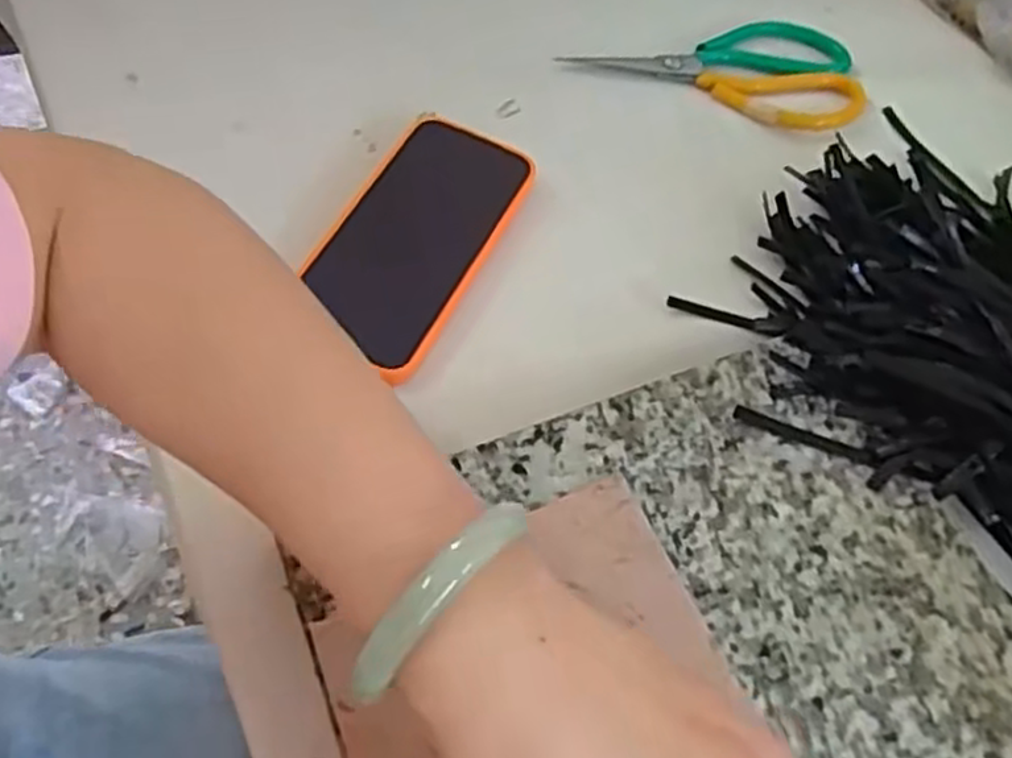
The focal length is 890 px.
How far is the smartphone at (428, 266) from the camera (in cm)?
48.7
